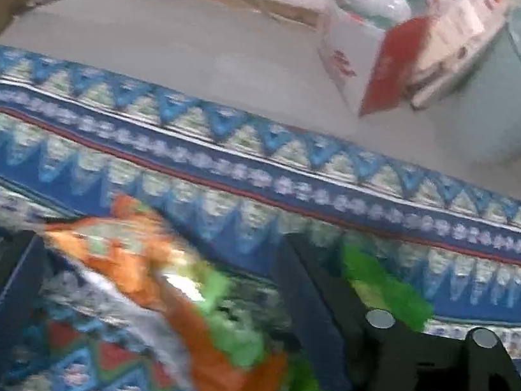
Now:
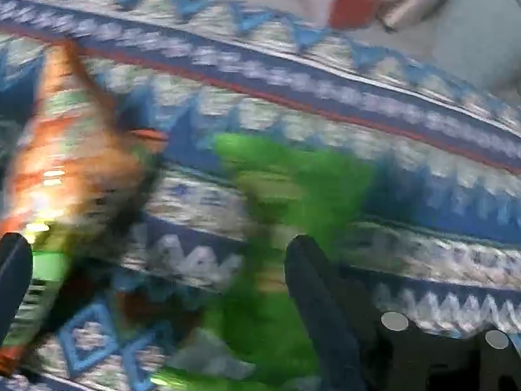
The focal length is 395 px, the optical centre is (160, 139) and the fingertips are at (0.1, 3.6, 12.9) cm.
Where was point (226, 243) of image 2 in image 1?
[264, 330]
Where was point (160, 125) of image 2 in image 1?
[207, 232]
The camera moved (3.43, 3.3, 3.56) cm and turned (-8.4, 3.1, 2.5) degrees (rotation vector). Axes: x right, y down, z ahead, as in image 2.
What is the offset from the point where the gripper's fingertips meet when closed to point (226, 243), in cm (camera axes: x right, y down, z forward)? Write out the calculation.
Match in image 1: (264, 330)
Lens distortion: too large to triangulate
Depth ~ 20.3 cm
Right of the camera ~ 3.5 cm
Down from the camera ~ 5.5 cm
Offset = (right, down, depth) - fingertips = (3.5, 5.5, 20.3) - (0.1, 3.6, 12.9) = (3.4, 1.9, 7.4) cm
Would closing now pinch that exact spot? no
